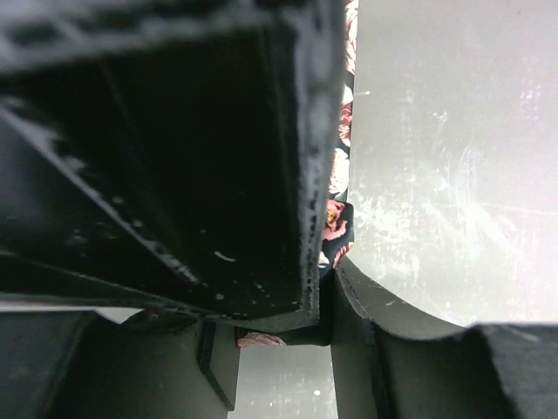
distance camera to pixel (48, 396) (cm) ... 3
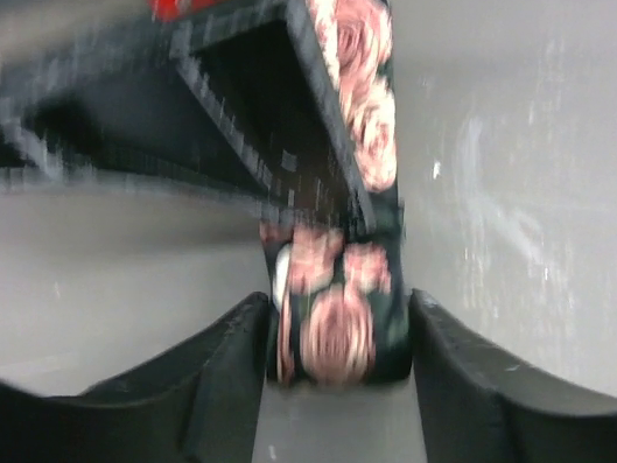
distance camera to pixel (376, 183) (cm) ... 13
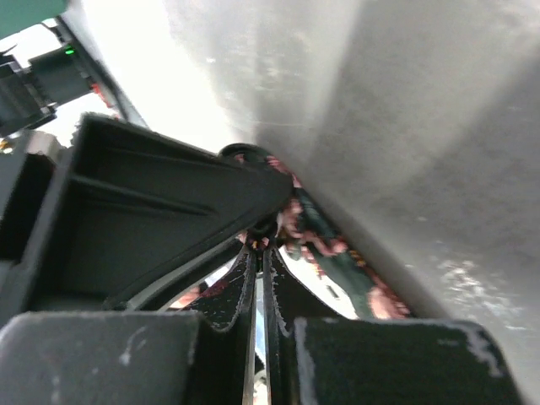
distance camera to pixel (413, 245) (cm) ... 10
